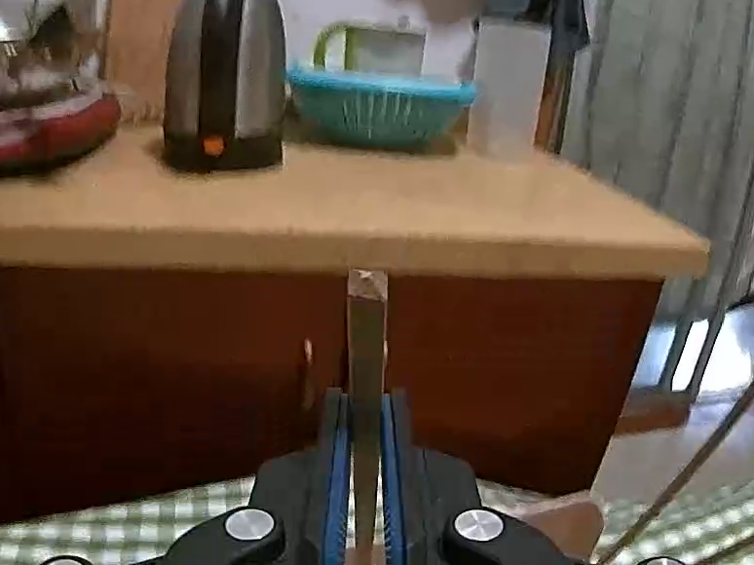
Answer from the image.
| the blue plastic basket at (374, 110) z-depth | 787 mm |
